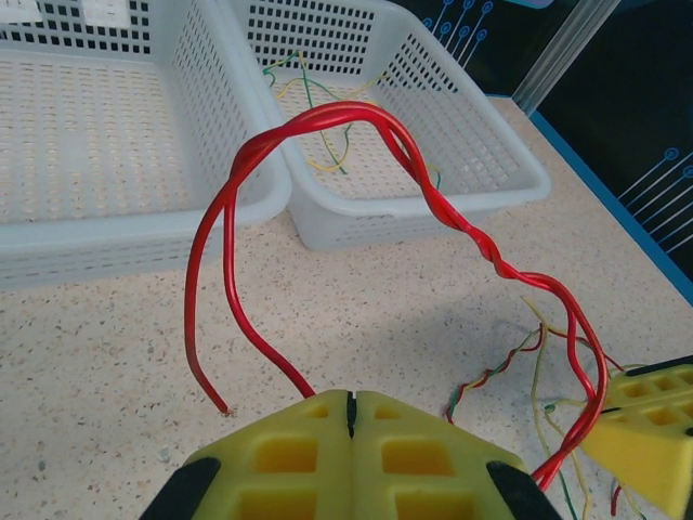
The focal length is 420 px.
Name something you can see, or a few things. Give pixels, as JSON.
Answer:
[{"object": "red cable", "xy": [325, 114]}, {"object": "twisted red-green strand", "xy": [496, 371]}]

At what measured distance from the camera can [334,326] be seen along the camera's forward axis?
35.3 centimetres

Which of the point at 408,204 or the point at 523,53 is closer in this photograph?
the point at 408,204

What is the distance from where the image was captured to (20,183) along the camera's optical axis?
326 mm

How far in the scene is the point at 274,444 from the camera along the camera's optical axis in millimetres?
71

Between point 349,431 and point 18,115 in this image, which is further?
point 18,115

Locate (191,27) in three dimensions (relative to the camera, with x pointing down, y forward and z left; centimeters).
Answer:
(-23.0, 41.4, 15.4)

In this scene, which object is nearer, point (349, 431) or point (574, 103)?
point (349, 431)

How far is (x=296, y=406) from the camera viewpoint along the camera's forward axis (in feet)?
0.267

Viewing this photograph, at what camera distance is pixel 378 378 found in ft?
1.106

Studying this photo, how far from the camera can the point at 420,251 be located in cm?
44.1

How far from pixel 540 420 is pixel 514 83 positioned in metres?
0.627

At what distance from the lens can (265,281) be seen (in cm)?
35.6

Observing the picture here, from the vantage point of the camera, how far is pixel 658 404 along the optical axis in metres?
0.170

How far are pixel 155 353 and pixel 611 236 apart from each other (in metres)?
0.593

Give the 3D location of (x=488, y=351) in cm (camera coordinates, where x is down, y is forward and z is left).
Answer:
(8.6, 39.2, -13.3)

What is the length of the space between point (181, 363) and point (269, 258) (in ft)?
0.384

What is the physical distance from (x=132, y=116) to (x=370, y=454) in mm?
439
